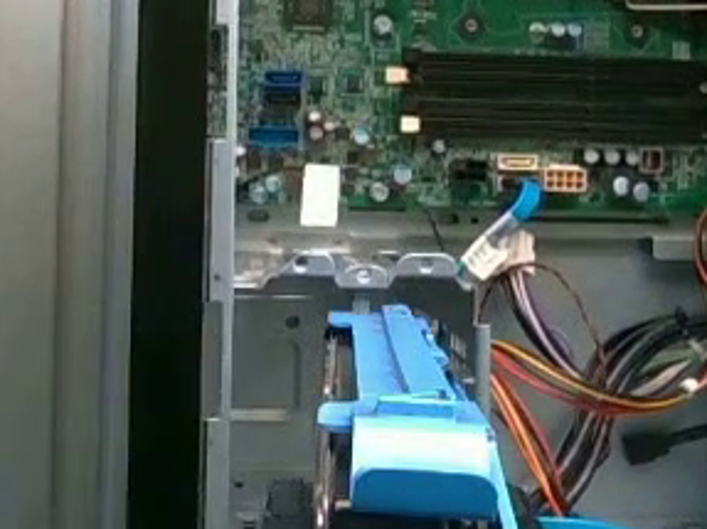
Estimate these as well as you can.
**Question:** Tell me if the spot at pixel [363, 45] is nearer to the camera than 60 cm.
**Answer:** yes

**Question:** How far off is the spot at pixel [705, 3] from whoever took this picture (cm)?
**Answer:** Roughly 41.8 cm from the viewpoint.

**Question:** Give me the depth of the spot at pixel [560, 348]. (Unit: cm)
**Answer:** Its depth is about 41.0 cm.

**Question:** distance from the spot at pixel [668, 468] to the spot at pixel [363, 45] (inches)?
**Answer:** Roughly 9.3 in.

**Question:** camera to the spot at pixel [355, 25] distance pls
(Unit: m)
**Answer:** The spot at pixel [355, 25] sits about 0.413 m away.

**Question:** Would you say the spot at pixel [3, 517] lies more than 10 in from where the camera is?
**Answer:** yes

